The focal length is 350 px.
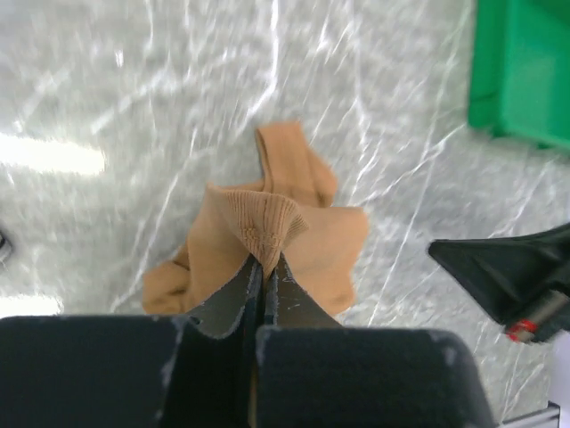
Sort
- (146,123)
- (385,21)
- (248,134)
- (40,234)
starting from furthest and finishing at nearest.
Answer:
(385,21)
(248,134)
(146,123)
(40,234)

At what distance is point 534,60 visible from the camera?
57.6 cm

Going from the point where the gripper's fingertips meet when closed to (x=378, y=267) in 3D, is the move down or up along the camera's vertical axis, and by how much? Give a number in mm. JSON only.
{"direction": "down", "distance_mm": 48}

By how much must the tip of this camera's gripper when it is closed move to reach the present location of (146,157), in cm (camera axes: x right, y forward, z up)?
(-11.7, 16.1, 7.0)

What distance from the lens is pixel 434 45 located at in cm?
46.9

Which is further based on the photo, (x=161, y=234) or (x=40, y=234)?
(x=161, y=234)

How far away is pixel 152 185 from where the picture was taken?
314 mm

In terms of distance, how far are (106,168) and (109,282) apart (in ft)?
0.324

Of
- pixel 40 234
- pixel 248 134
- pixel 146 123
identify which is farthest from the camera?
pixel 248 134

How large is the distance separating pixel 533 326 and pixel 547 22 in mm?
597

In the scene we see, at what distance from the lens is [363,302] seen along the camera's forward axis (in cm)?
43.4

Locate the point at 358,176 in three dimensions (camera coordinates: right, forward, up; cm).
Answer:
(9.0, 42.1, 4.7)

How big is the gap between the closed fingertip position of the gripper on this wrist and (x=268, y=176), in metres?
0.211

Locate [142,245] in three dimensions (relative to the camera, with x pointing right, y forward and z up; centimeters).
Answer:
(-12.7, 31.3, -2.6)

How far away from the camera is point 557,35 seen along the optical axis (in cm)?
60.0

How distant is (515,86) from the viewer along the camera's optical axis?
0.556 m

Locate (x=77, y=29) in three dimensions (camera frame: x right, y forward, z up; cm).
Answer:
(-16.9, 28.2, 15.2)

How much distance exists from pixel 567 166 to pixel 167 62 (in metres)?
0.720

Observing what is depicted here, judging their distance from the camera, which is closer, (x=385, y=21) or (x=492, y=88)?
(x=385, y=21)

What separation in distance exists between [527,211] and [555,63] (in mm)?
265

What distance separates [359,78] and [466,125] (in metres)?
0.203

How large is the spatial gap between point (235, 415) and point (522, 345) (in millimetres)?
712

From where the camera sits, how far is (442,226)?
49.3cm

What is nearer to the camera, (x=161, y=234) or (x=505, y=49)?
(x=161, y=234)

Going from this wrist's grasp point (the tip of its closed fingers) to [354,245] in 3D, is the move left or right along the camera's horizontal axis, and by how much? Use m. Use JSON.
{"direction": "right", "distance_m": 0.070}

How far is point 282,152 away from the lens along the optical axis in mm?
355

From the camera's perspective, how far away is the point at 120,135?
300 millimetres
